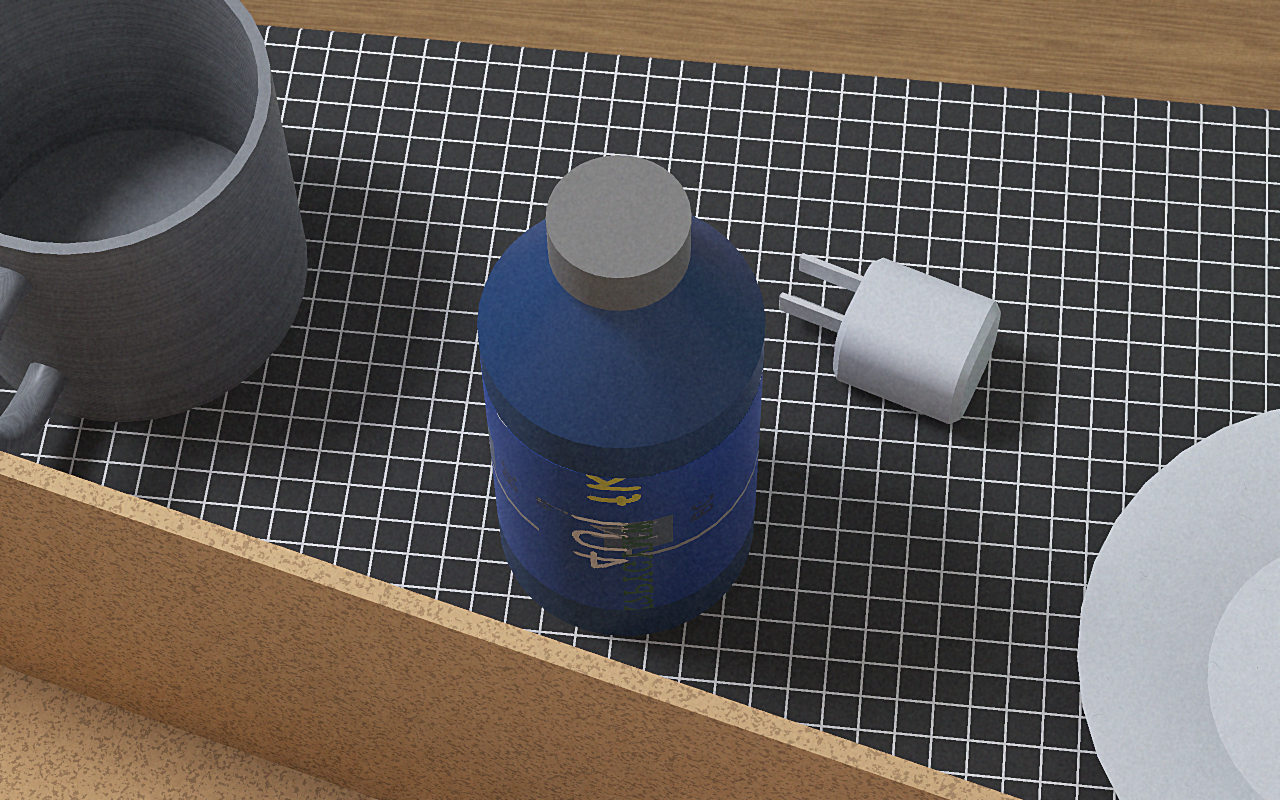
Query: Between the charger at pixel x=905, y=335 and pixel x=144, y=417, what's the distance, in inches? Leave out the unit.
Result: 7.6
Query: Between the bottle at pixel x=623, y=402 and pixel x=660, y=668, what's the distance, in inches? Leave out the unit.
Result: 4.2
Query: Between pixel x=680, y=506 and pixel x=1090, y=83, what's the distance, in inches? Leave out the unit.
Result: 44.2
Query: Between pixel x=44, y=717 and pixel x=66, y=326, what's the distance, in inches? Leave out the unit.
Result: 3.7
Query: Could you check which is nearer to the camera, the charger at pixel x=905, y=335 or the bottle at pixel x=623, y=402?
Result: bottle
Query: Pixel x=1090, y=83 vs pixel x=66, y=326, which is nearer the lens?
Result: pixel x=66, y=326
